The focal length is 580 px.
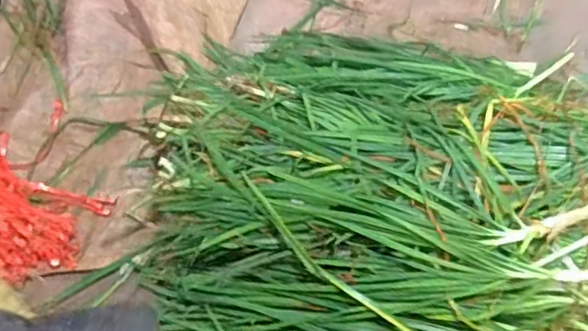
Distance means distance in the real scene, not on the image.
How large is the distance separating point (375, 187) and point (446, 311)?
0.16m

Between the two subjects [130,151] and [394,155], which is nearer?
[394,155]

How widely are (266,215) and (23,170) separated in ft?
1.28

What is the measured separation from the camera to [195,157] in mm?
723

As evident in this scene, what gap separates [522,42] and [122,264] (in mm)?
695

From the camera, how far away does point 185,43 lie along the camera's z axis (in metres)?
0.89

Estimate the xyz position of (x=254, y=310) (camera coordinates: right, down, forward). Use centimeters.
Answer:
(-4.4, 17.1, 70.0)

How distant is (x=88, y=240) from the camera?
81.5 cm

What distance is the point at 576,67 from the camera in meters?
0.88

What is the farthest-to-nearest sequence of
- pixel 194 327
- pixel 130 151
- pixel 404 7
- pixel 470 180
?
1. pixel 404 7
2. pixel 130 151
3. pixel 194 327
4. pixel 470 180

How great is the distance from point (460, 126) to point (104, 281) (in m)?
0.49

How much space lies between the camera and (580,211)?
61.8 centimetres

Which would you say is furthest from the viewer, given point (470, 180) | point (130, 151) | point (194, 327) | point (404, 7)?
point (404, 7)

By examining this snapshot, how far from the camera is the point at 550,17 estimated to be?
3.107ft

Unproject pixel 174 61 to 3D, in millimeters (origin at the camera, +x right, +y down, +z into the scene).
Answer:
(-173, -153, 890)

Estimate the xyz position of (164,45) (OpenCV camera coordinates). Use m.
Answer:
(-0.189, -0.179, 0.899)

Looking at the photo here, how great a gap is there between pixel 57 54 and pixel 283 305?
21.55 inches

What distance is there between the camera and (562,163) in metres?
0.66

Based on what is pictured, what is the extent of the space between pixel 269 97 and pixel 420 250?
275 mm

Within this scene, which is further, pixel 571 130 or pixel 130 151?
pixel 130 151

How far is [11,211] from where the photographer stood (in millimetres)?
800

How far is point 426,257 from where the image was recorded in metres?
0.66

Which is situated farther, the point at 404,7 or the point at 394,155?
the point at 404,7
